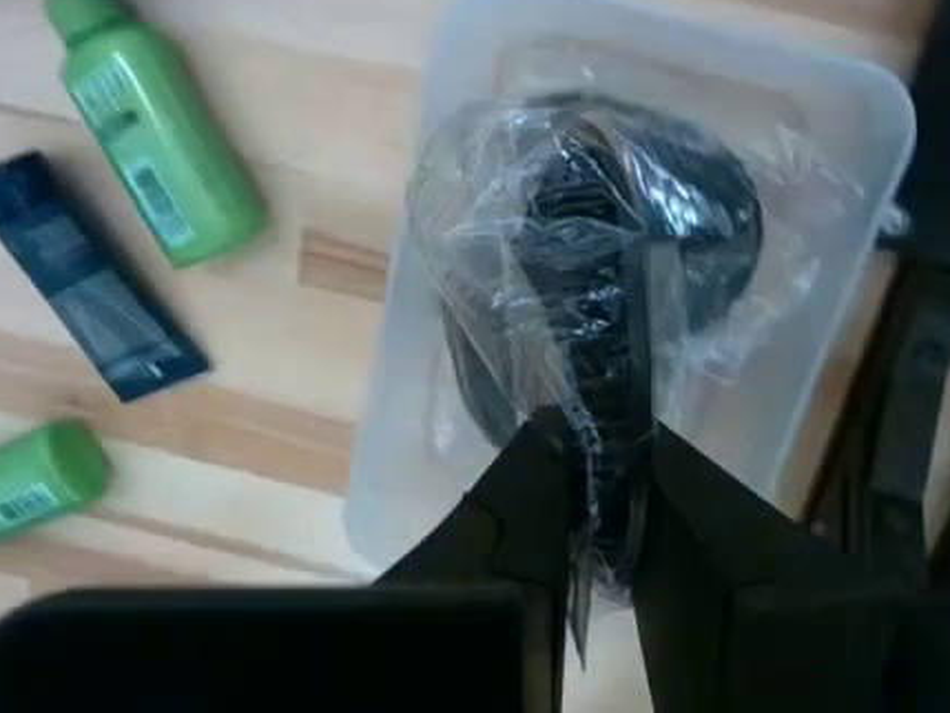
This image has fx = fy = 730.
How big is the dark navy shave-butter tube at [125, 333] along its longest side, in centimetres? Answer in JSON. -> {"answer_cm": 10.0}
Is the dark navy shave-butter tube at [125, 333] small enough across to fit a 1 centimeter opening? Answer in JSON. -> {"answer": false}
camera to the dark navy shave-butter tube at [125, 333] distance pls
Answer in centimetres. Answer in JSON. -> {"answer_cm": 28.4}
